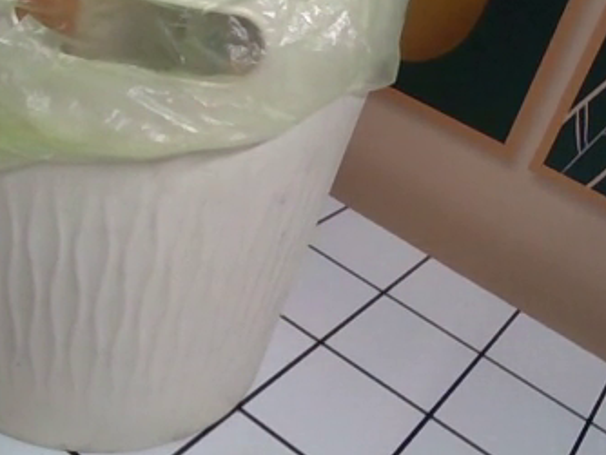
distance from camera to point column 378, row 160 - 77.3cm
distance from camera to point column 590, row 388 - 58.3cm
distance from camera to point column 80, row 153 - 28.1cm
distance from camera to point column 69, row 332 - 34.8cm
